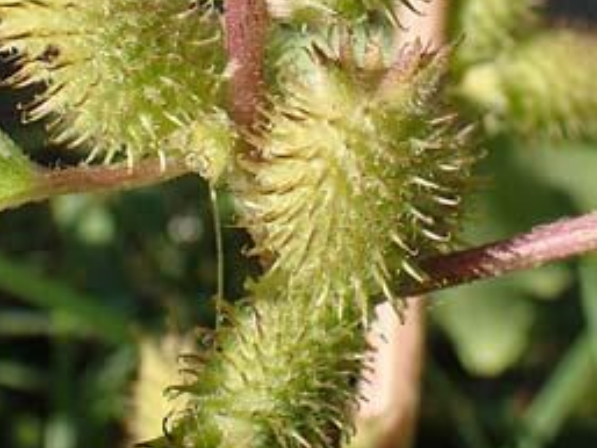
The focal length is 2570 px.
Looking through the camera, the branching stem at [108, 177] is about 17.4 centimetres away.
